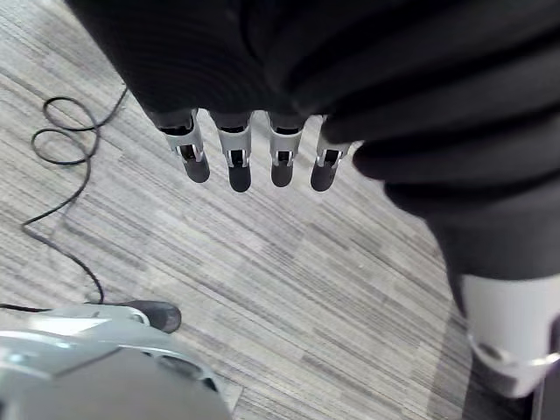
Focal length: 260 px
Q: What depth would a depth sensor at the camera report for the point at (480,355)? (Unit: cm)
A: 10.1cm
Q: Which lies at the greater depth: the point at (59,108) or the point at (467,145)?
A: the point at (59,108)
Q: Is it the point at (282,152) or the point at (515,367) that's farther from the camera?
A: the point at (282,152)
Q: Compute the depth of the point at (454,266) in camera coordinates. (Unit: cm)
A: 8.8cm
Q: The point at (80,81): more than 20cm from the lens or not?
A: yep
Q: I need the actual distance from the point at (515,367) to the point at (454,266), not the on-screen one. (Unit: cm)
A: 4.5cm
